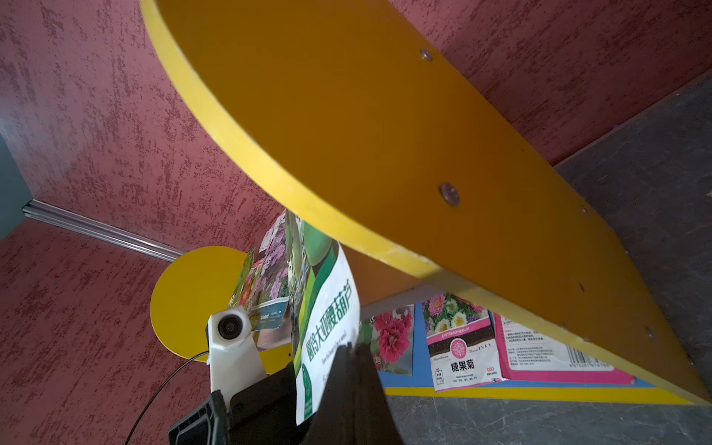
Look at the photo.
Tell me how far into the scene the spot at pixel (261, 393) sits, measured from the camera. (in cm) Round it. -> about 21 cm
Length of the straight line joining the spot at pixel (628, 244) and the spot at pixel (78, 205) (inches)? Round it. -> about 46 in
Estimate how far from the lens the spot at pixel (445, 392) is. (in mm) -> about 490 mm
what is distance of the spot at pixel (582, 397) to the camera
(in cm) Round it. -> about 33 cm
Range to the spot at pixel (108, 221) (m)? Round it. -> about 0.72 m
